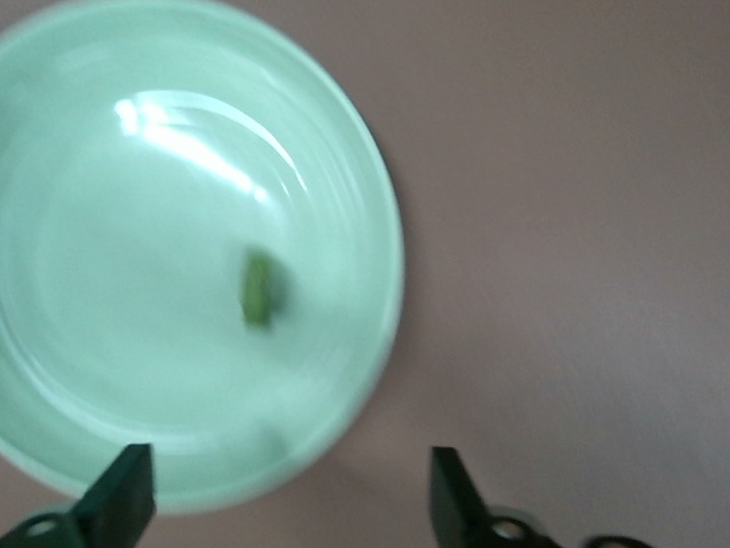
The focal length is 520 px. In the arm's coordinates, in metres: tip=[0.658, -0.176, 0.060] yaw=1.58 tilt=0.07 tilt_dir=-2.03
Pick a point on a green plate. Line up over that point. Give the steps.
Green plate: at (140, 139)
Spot straight below the gripper: (305, 428)
Error right in the image ≈ -0.068 m
Error up in the image ≈ 0.122 m
Image right, in the arm's axes = (cos(yaw), sin(yaw)) = (cos(1.58), sin(1.58)) = (-0.009, 1.000)
Image up, in the arm's axes = (-sin(yaw), cos(yaw)) = (-1.000, -0.009)
Move = error right × image right + error up × image up = -0.068 × (-0.009, 1.000) + 0.122 × (-1.000, -0.009) = (-0.121, -0.069) m
Goal = tip + move = (0.658, -0.176) + (-0.121, -0.069) = (0.537, -0.245) m
Distance to move = √((-0.121)² + (-0.069)²) = 0.139 m
Lined up before moving (within 0.02 m)? 0.139 ≥ 0.02, so no
